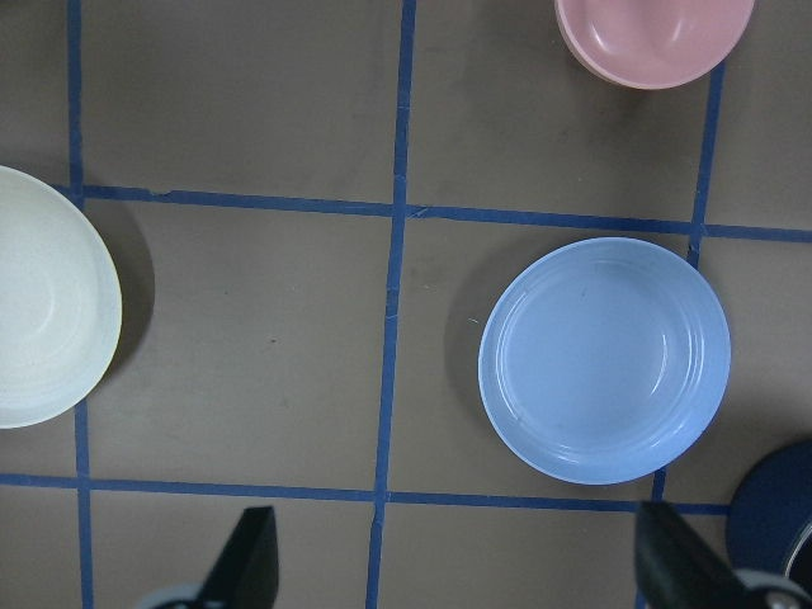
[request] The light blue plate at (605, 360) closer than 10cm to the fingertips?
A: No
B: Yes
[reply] A
